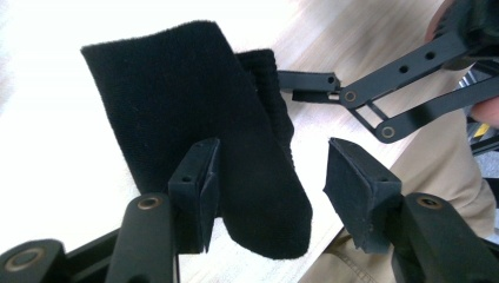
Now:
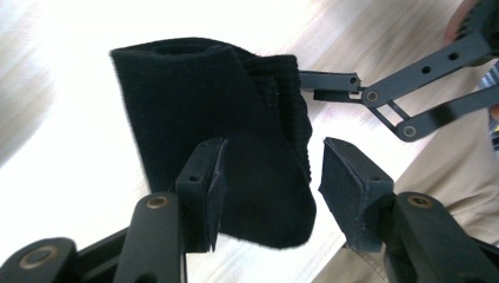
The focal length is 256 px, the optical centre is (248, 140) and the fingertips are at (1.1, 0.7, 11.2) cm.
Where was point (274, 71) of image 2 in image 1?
[252, 66]
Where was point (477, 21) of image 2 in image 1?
[453, 20]
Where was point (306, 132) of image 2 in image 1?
[288, 131]
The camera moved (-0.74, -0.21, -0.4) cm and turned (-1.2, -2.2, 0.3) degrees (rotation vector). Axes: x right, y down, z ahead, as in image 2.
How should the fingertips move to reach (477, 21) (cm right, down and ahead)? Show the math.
Match in image 1: (453, 20)
Lens distortion: small, but the shift is too small to rely on once the turn is undone
Depth by eye ≈ 10.3 cm
Right of the camera = (x − centre x) × depth ÷ focal length = (477 − 248) × 10.3 ÷ 256 = 9.2 cm
Down from the camera = (y − centre y) × depth ÷ focal length = (21 − 140) × 10.3 ÷ 256 = -4.8 cm
Offset = (right, down, depth) − fingertips = (9.2, -4.8, 10.3) − (1.1, 0.7, 11.2) = (8.1, -5.5, -0.9) cm
Is that point where the fingertips would close? no
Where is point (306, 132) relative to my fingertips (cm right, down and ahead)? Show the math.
Match in image 1: (288, 131)
Lens distortion: small
Corrected for the turn = (288, 131) rotated by (1.2, 2.2, -0.3) degrees = (298, 125)
Shift in x = 298 − 306 = -8 px, too small to triangulate
Depth by eye ≈ 10.5 cm
Right of the camera = (x − centre x) × depth ÷ focal length = (306 − 248) × 10.5 ÷ 256 = 2.4 cm
Down from the camera = (y − centre y) × depth ÷ focal length = (132 − 140) × 10.5 ÷ 256 = -0.3 cm
Offset = (right, down, depth) − fingertips = (2.4, -0.3, 10.5) − (1.1, 0.7, 11.2) = (1.3, -1.0, -0.7) cm
Is that point where the fingertips would close? maybe
